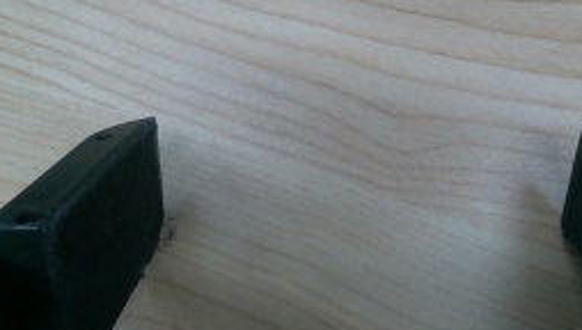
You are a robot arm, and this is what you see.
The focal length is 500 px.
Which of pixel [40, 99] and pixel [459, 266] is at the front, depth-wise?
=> pixel [459, 266]
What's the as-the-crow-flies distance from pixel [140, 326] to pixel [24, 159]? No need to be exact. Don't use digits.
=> five centimetres
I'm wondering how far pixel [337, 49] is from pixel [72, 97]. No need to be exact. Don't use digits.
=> six centimetres
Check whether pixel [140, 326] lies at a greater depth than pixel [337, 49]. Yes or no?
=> no
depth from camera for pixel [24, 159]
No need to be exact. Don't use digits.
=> eleven centimetres
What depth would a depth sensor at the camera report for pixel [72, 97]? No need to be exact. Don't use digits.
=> twelve centimetres
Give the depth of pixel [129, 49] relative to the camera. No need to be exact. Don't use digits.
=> twelve centimetres
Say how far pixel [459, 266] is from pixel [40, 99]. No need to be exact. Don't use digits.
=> ten centimetres
